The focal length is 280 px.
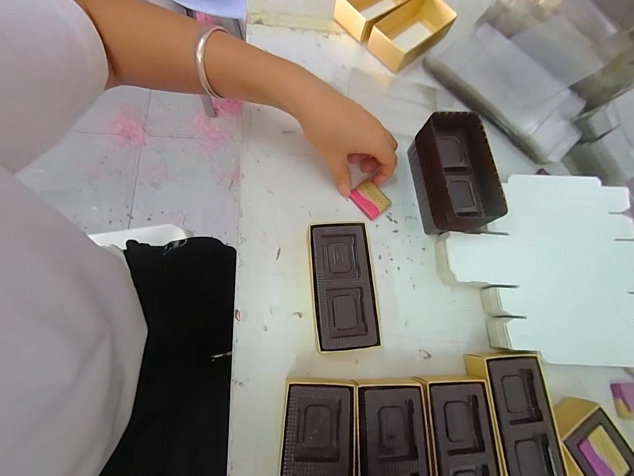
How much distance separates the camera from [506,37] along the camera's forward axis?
357 mm

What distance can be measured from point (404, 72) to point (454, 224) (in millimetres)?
232

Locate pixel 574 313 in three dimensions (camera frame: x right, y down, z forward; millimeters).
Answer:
(254, 74, 278)

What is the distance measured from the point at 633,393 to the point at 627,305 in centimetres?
9.2

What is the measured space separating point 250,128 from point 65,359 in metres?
0.273

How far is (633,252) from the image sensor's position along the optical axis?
0.974 ft

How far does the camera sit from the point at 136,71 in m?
0.262

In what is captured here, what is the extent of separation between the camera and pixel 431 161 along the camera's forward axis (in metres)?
0.288

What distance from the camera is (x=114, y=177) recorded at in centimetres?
102.5

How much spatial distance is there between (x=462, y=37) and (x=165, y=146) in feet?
3.524

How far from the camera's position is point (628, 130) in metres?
0.335

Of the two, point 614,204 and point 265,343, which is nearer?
point 265,343

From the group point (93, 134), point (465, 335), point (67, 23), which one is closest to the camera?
point (67, 23)

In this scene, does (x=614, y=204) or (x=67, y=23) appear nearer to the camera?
(x=67, y=23)

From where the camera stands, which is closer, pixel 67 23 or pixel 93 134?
pixel 67 23

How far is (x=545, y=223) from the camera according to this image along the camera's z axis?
304mm

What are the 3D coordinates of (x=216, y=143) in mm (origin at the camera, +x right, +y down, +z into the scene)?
(-406, -379, 1136)

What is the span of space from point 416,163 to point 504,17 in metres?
0.257

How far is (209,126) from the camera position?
1144 mm

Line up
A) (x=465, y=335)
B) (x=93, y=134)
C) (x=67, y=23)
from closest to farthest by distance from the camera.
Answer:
(x=67, y=23) → (x=465, y=335) → (x=93, y=134)

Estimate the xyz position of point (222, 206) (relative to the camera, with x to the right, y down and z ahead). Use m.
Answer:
(-0.362, -0.120, 1.085)

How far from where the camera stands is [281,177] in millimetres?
312

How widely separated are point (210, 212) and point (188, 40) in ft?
2.905
